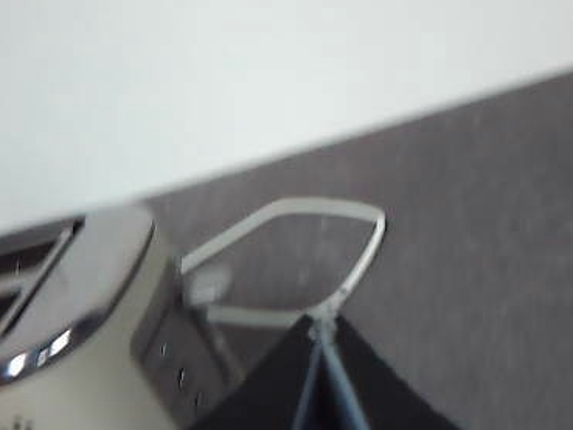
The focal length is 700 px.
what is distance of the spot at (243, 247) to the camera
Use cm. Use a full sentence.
The range from the camera to the spot at (243, 247) is 71.2 cm.
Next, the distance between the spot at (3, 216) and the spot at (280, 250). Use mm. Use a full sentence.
The distance of the spot at (3, 216) from the spot at (280, 250) is about 469 mm.
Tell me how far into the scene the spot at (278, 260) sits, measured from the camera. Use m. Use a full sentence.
From the viewpoint of this photo, the spot at (278, 260) is 0.669 m away.
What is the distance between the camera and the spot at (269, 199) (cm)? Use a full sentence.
The spot at (269, 199) appears at a camera distance of 78.1 cm.
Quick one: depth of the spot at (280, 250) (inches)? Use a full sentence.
The spot at (280, 250) has a depth from the camera of 26.8 in.
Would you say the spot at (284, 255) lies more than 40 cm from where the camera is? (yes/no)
Yes.
